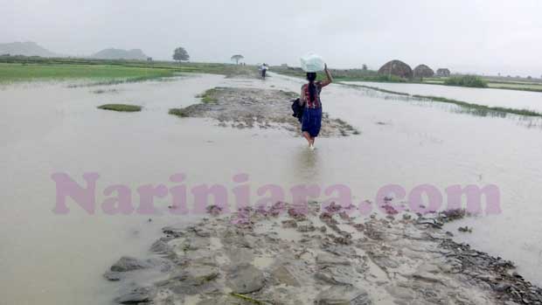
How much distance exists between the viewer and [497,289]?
3.26 meters

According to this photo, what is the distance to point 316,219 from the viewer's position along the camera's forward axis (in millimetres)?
4578

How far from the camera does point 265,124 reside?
1170cm

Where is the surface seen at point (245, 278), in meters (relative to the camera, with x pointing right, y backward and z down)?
(-0.22, -3.19, 1.05)

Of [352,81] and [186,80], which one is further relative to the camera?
[352,81]

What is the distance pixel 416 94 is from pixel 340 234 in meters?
24.7

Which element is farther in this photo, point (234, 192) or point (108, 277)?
point (234, 192)

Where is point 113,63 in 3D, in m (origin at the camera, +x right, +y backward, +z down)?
(-27.94, -67.69, -15.79)

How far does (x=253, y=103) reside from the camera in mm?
17141

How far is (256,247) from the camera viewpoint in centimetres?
376

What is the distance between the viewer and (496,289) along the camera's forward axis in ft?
10.7

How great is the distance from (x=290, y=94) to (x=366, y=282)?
775 inches

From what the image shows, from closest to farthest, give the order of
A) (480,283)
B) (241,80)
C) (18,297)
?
1. (18,297)
2. (480,283)
3. (241,80)

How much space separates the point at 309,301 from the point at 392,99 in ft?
71.7

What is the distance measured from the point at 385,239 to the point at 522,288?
1.27 meters

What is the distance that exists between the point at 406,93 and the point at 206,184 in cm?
2455

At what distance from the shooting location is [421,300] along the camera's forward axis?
3035 millimetres

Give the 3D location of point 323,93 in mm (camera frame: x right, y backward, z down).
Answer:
(3564, -25766, -3947)

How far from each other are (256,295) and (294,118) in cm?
1057

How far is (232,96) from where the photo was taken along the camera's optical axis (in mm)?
19641

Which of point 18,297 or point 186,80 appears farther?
point 186,80

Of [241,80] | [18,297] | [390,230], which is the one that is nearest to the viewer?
[18,297]

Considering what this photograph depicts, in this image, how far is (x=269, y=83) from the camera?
34.1 metres
